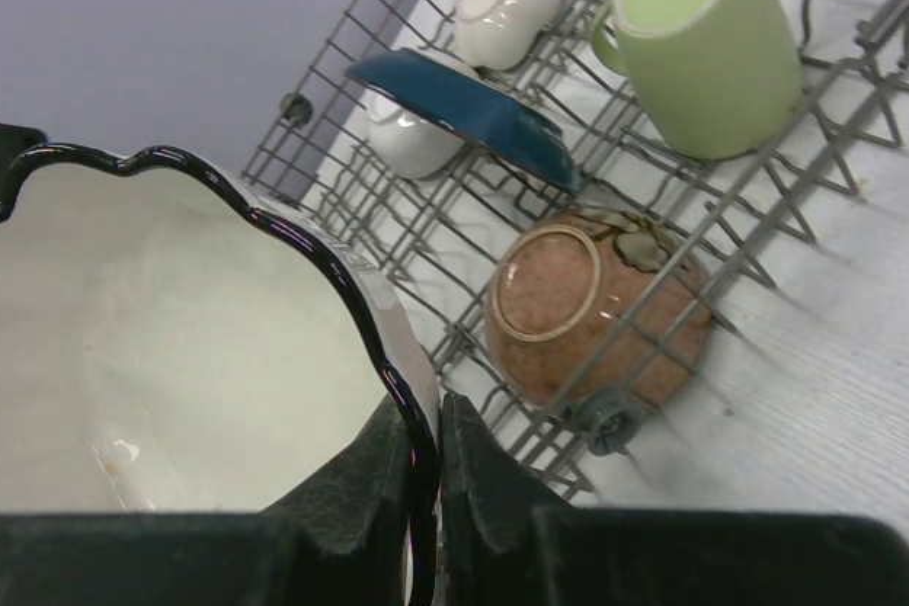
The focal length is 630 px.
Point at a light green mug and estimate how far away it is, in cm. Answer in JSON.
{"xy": [700, 64], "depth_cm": 29.9}
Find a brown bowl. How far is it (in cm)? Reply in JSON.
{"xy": [591, 311], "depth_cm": 31.1}
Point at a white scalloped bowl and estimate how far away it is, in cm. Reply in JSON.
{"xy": [147, 346], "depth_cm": 18.2}
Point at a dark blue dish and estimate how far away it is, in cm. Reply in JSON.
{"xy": [467, 108], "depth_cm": 33.0}
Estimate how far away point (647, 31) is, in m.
0.296
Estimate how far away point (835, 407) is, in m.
0.289
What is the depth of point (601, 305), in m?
0.311
